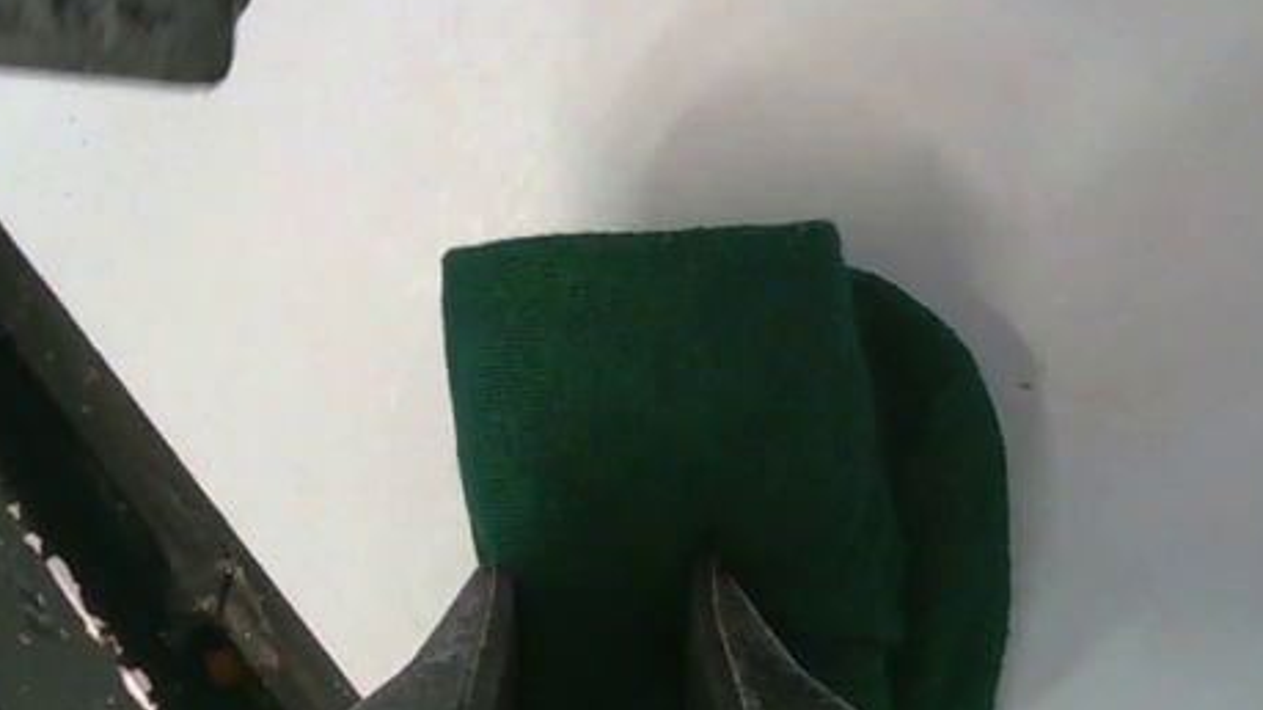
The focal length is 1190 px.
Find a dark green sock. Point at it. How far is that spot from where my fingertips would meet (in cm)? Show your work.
Where the fingertips would meet: pixel (608, 592), depth ≈ 14.9 cm
Dark green sock: pixel (719, 403), depth ≈ 13.3 cm
Forward = object depth − fingertip depth = 13.3 − 14.9 = -1.6 cm
Right of the fingertips ≈ 1.3 cm
Down from the fingertips ≈ -2.3 cm
Total distance = √(forward² + right² + down²) = √((-1.6)² + 1.3² + (-2.3)²) = 3.1 cm
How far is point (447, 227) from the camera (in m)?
0.187
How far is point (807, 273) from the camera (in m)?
0.135
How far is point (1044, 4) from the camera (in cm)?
14.3
